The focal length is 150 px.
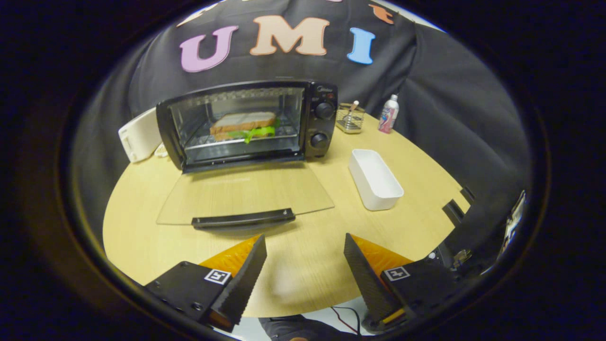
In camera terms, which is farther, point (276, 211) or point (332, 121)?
point (332, 121)

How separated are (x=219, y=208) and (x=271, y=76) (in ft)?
2.186

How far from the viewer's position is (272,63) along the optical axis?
500mm

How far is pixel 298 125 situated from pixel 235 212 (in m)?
0.215

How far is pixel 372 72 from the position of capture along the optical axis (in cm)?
61.7

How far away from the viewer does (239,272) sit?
0.073 meters

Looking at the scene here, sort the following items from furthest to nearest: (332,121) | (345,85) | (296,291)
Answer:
(345,85), (332,121), (296,291)

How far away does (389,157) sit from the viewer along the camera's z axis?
0.412 metres

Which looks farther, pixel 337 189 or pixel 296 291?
pixel 337 189

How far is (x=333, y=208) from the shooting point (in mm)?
256

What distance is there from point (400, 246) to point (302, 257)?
0.547 ft

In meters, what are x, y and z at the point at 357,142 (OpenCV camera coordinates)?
(0.156, -0.119, 0.448)

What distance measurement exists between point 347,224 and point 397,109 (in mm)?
539

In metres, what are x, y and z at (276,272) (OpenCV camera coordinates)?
(-0.040, 0.145, 0.166)

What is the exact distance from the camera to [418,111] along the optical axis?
718mm

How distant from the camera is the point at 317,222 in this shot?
0.233 metres

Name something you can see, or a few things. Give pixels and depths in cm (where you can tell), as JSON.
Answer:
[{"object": "empty white rectangular tray", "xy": [376, 180], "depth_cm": 31.8}, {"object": "small wire basket", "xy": [350, 118]}, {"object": "black door handle", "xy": [244, 219], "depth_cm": 16.8}, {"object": "white bottle", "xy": [388, 113], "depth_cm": 48.4}, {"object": "black toaster oven", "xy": [246, 124], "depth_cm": 24.5}, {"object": "wooden counter", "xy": [303, 265], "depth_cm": 17.8}]

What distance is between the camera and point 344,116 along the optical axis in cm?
48.0
